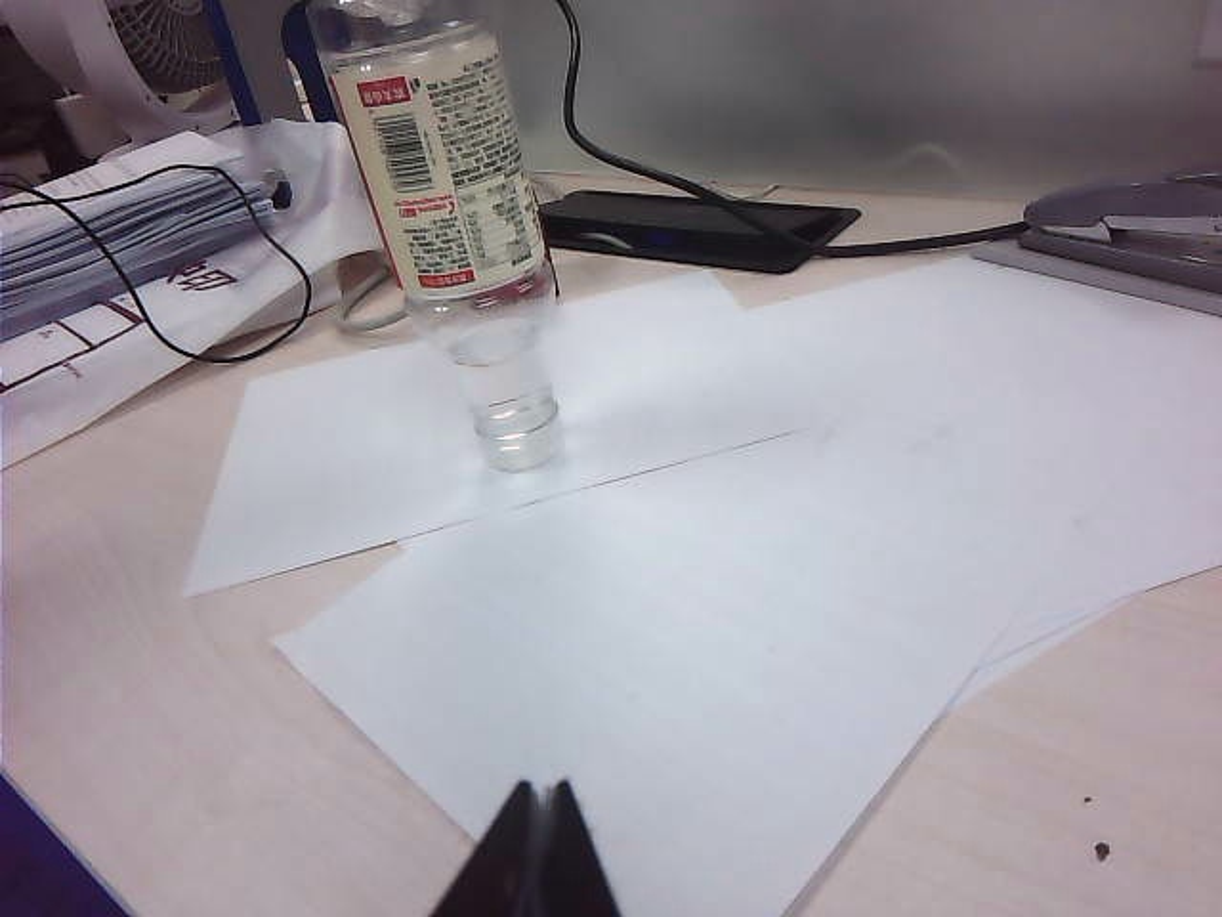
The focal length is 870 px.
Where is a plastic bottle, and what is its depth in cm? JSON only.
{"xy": [413, 65], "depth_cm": 30.3}
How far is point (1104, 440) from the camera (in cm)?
35.5
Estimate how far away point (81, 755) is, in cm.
30.2
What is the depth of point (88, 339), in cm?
56.5
